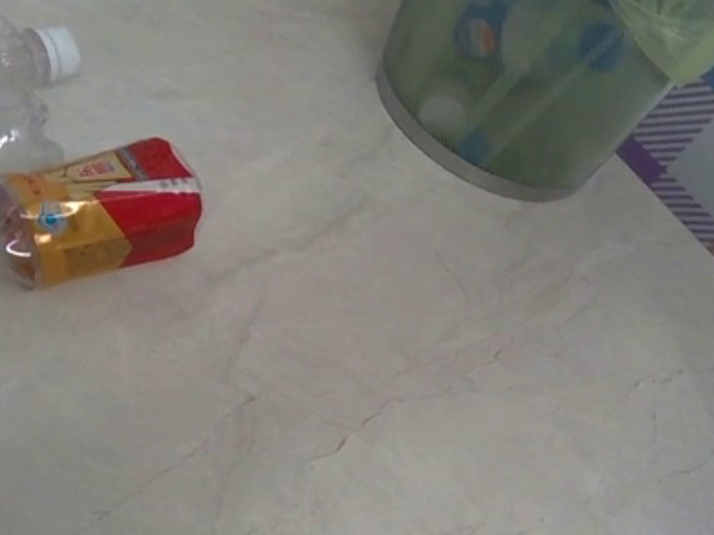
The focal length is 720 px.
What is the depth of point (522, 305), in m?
0.513
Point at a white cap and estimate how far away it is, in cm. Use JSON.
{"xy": [61, 54], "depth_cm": 43.1}
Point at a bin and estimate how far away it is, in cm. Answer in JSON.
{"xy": [517, 61], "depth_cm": 49.6}
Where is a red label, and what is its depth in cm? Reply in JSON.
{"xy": [94, 211], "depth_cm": 35.1}
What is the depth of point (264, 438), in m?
0.373
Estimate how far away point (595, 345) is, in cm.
51.8
